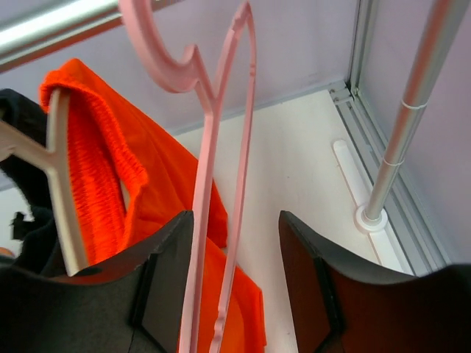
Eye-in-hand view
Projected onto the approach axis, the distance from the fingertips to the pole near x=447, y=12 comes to 0.108 m.
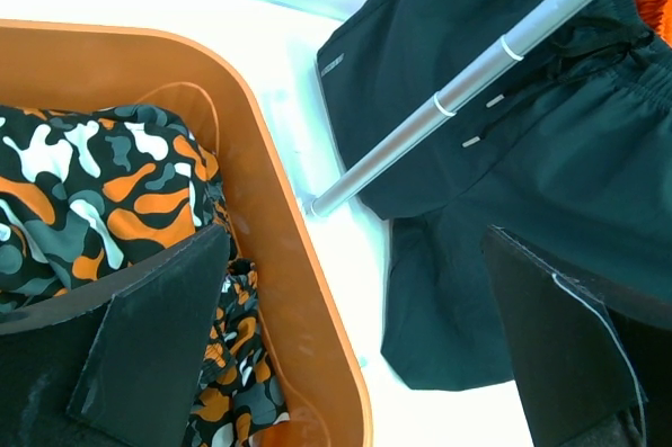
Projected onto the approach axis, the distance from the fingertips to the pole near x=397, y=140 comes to 0.202 m.
